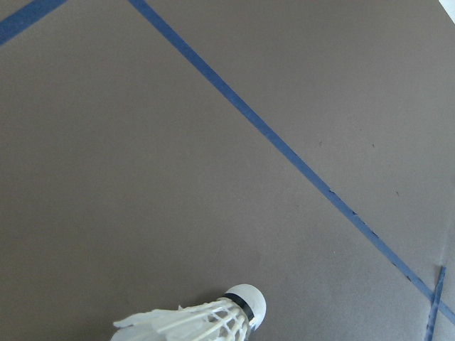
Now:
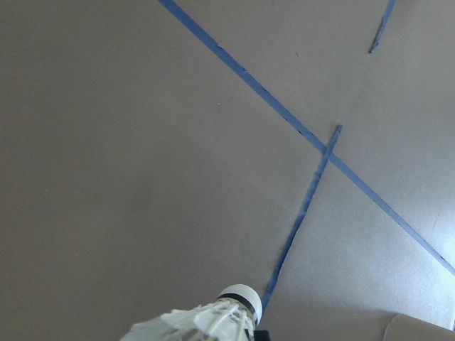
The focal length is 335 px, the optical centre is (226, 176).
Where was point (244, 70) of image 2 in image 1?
[354, 214]
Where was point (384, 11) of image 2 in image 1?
out of view
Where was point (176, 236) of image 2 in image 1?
out of view
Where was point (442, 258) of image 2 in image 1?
out of view
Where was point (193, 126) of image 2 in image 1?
[311, 280]
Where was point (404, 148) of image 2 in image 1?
out of view
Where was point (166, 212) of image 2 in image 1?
out of view
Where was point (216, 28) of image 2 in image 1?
[328, 173]
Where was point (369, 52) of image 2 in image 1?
out of view
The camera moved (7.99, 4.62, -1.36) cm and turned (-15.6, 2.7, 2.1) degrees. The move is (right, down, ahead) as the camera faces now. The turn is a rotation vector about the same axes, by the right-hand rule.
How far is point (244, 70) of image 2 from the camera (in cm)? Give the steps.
In image 1: (354, 214)
Lens distortion: small
With the camera's turn undone = (354, 214) rotated by (15.6, -2.7, -2.1) degrees = (337, 118)
Parallax in x = 337 − 244 = 93 px
Pixels from centre = 337 − 226 = 111 px
Depth = (focal length × move right − pixels from centre × move ahead) ÷ parallax = (335 × 7.99 − 111 × (-1.36)) ÷ 93 = (2676.65 − (-150.96)) ÷ 93 = 2827.61 ÷ 93 = 30.4 cm
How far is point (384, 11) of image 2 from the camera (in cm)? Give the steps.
In image 1: out of view, so can't triangulate
Estimated depth ≈ 42.9 cm
